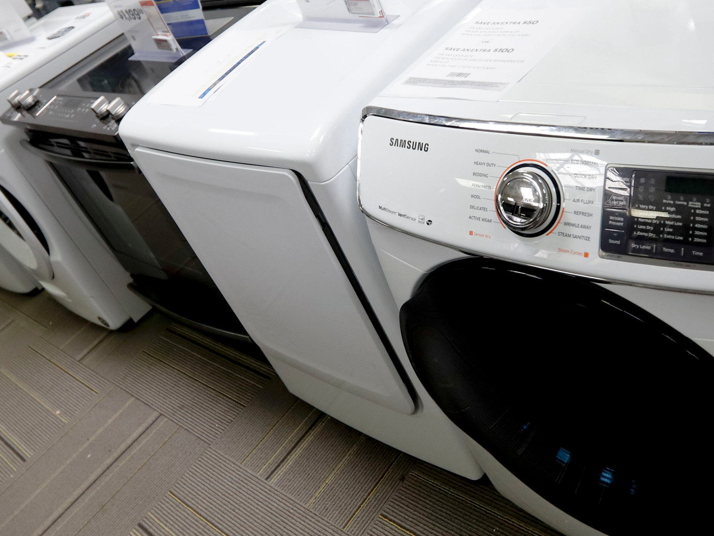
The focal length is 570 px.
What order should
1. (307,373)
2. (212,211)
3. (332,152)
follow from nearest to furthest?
(332,152), (212,211), (307,373)

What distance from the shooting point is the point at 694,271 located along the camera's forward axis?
462 mm

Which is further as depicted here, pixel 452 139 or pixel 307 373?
pixel 307 373

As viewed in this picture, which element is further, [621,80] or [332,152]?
[332,152]

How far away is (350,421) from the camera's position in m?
1.31

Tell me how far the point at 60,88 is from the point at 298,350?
0.87 m

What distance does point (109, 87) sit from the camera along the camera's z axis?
1272 millimetres

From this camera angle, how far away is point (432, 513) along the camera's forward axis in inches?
45.8

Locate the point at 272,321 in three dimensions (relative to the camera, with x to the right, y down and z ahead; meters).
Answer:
(-0.17, 0.11, 1.13)

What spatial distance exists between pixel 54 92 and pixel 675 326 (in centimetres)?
134

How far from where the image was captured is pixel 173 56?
1221mm

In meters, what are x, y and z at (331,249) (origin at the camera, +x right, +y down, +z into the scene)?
(-0.04, -0.03, 0.82)

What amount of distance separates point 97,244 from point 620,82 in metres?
1.57

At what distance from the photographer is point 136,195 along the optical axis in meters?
1.26

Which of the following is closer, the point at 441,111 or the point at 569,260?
the point at 569,260

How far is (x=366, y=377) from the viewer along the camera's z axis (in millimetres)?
1053

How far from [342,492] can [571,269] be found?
0.91 m

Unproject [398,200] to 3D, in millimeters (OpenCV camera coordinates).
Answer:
(48, -76, 646)

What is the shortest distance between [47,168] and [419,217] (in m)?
1.30

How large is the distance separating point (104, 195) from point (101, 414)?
0.65 m

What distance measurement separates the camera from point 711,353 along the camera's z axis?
19.9 inches

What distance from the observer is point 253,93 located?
0.86 metres

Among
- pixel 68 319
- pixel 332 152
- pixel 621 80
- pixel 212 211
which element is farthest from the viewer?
pixel 68 319
